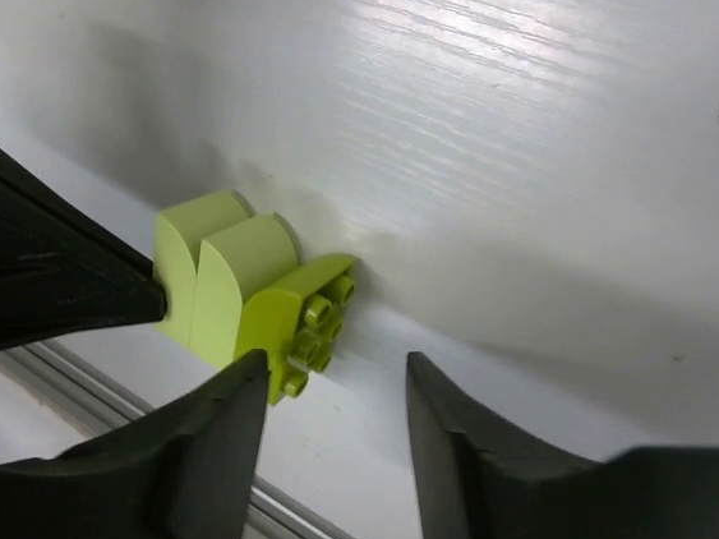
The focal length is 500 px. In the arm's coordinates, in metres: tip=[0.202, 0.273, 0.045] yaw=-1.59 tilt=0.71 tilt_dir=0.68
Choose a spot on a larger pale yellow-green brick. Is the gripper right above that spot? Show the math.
Larger pale yellow-green brick: pixel (254, 253)
Spot straight below the gripper: (380, 326)
Offset right in the picture ≈ -0.034 m
Offset up in the picture ≈ 0.027 m
Picture right, in the arm's axes = (cos(yaw), sin(yaw)) = (cos(-1.59), sin(-1.59)) = (-0.019, -1.000)
Picture up, in the arm's axes = (-sin(yaw), cos(yaw)) = (1.000, -0.019)
Move = offset right × picture right + offset up × picture up = -0.034 × (-0.019, -1.000) + 0.027 × (1.000, -0.019) = (0.028, 0.033) m
Goal = tip + move = (0.202, 0.273) + (0.028, 0.033) = (0.230, 0.306) m
Length of the move = √(0.028² + 0.033²) = 0.043 m
Lined up (within 0.02 m)? 0.043 ≥ 0.02, so no
